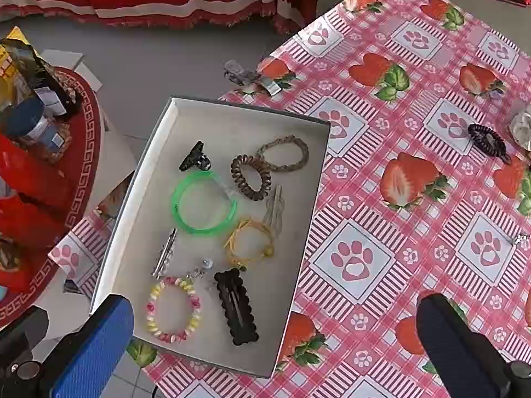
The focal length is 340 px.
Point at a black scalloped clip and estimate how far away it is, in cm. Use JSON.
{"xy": [235, 301], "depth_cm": 34.4}
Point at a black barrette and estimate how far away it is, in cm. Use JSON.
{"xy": [481, 135], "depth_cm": 40.2}
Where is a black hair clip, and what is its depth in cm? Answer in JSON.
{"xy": [195, 158], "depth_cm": 39.2}
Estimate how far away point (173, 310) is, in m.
0.345
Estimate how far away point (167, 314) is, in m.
0.344
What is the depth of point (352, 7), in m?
0.501
